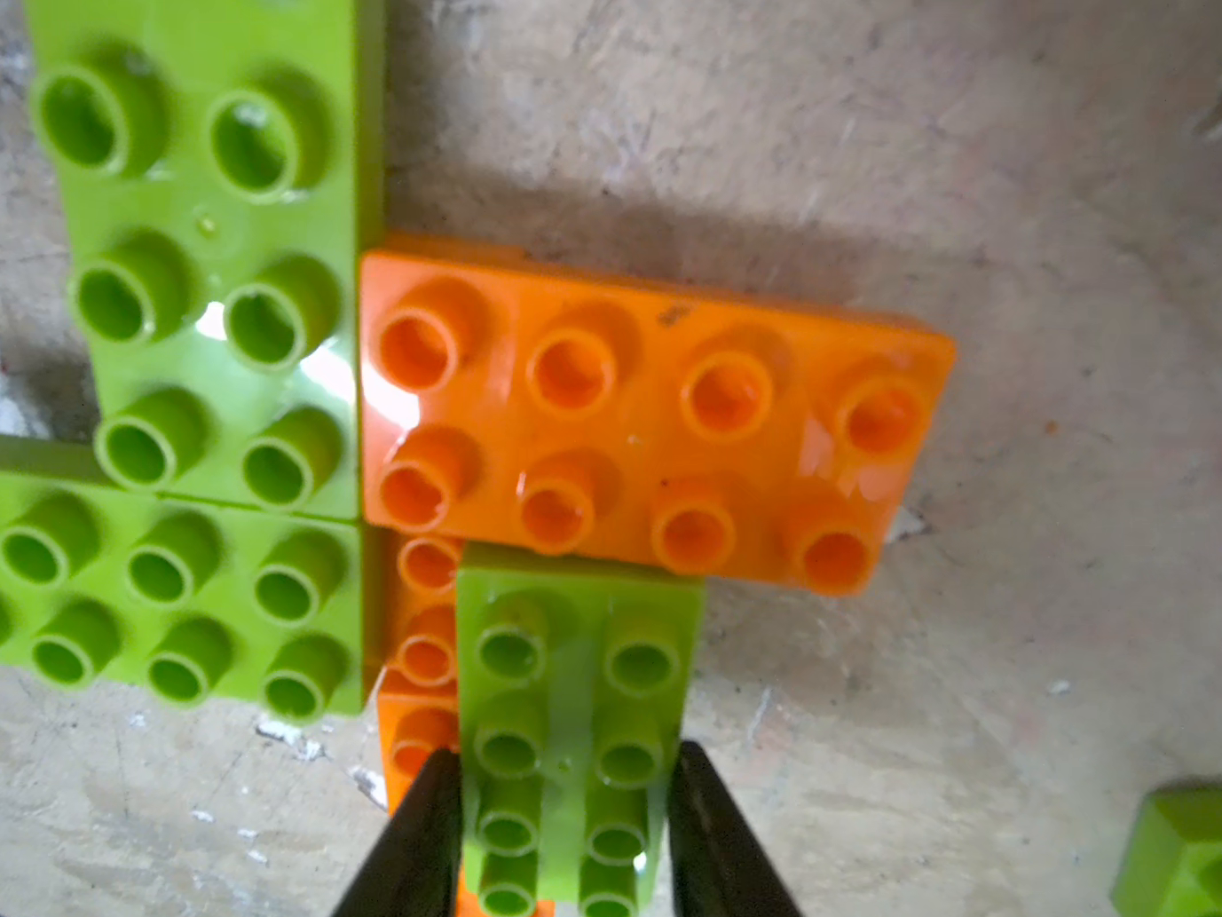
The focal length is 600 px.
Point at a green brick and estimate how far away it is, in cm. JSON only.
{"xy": [80, 579], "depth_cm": 8.2}
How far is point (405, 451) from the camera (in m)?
0.069
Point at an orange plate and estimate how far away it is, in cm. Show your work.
Location: (683, 430)
Opposite edges: (362, 376), (915, 459)
Size in the image = sqrt((915 - 362)^2 + (459 - 376)^2) = 559 px
Physical size ≈ 6.1 cm
Distance from the camera = focal length * physical size / size in the image = 600 * 6.1 / 559 = 6.5 cm
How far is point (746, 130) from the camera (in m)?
0.074
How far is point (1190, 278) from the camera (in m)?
0.077
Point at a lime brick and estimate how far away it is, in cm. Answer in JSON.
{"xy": [204, 16], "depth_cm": 5.6}
